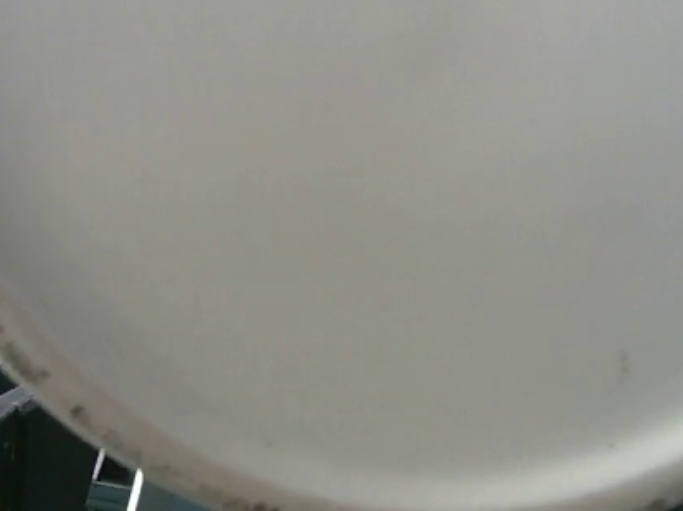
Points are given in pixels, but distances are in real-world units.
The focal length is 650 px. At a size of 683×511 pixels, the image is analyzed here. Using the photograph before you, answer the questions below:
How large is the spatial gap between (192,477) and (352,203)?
2.5 centimetres

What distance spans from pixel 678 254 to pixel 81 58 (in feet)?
0.161

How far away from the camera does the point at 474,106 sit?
0.177 feet

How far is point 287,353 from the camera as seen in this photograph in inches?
2.02

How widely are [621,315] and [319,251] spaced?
25mm

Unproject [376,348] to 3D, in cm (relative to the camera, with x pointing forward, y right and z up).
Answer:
(5.2, 0.3, -0.8)

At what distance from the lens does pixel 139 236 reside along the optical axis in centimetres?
4.9

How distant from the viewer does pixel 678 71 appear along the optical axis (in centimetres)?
5.4

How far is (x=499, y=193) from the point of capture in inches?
2.11

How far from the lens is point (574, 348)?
0.054m

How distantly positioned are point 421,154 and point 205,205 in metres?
0.018

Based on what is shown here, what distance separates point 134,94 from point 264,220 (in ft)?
0.045

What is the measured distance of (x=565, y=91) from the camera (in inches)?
2.13

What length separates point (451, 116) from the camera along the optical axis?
2.11 inches

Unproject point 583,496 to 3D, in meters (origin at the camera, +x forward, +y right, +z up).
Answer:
(0.054, 0.020, -0.020)

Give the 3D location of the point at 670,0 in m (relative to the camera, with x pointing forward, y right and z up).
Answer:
(0.053, 0.026, 0.020)

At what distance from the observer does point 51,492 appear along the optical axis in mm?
108
